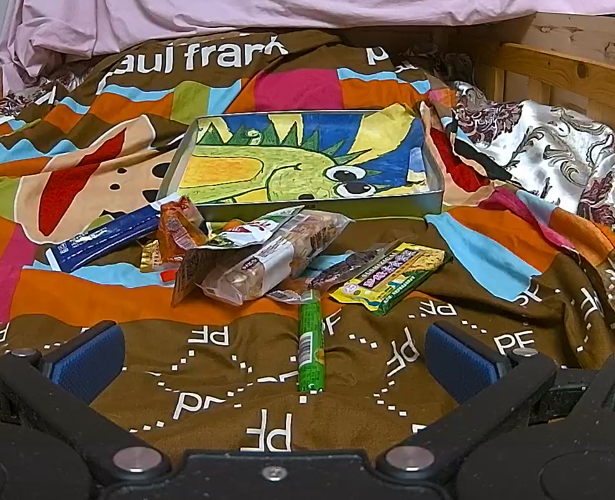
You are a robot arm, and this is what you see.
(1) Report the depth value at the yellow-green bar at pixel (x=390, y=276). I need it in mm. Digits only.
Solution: 387
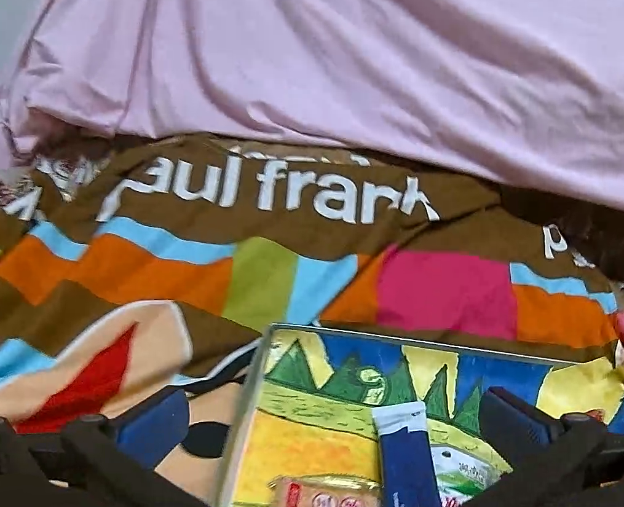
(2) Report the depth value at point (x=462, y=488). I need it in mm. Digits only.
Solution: 274
